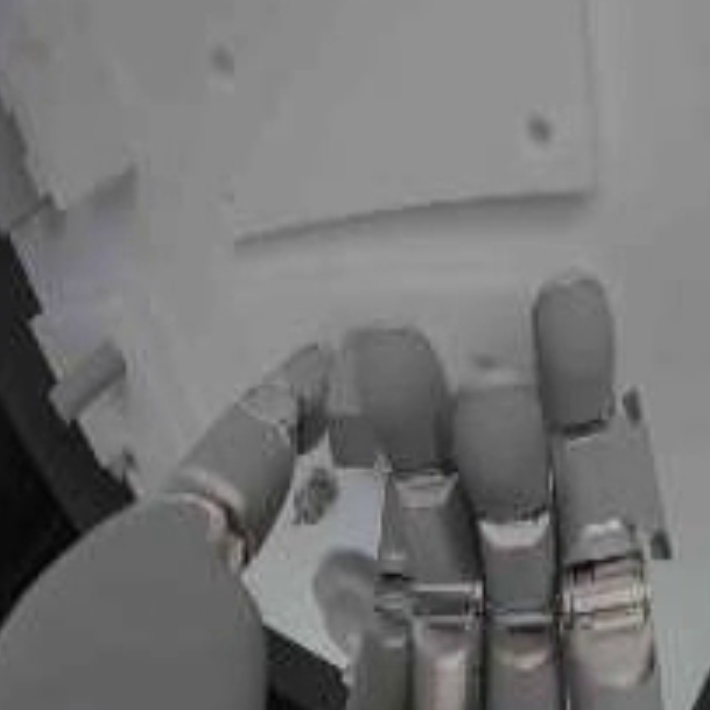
Operator: depth of the surface at x=152, y=159
Report lengths in cm. No need to be exact.
Robot: 16 centimeters or so.
Operator: Let me know whether the surface at x=78, y=8 is farther from the camera than 31 centimeters. (yes/no)
Robot: No
Operator: how far behind the surface at x=431, y=29, depth-wise, is the surface at x=106, y=204, in cm? No need to be exact.
Robot: Just about 10 centimeters.
Operator: What is the true 3D distance from the surface at x=78, y=8 to the surface at x=575, y=71, in cm? No need to be exact.
Robot: It comes to 16 centimeters.
Operator: So how far is the surface at x=431, y=29 from the surface at x=666, y=585, in cm? No need to be exact.
Robot: Estimated: 13 centimeters.
Operator: Depth estimate for the surface at x=575, y=71, please. Report lengths in cm. No need to be exact.
Robot: The depth is 8 centimeters.
Operator: Depth to the surface at x=669, y=582, please. Report lengths in cm. No need to be exact.
Robot: Roughly 12 centimeters.
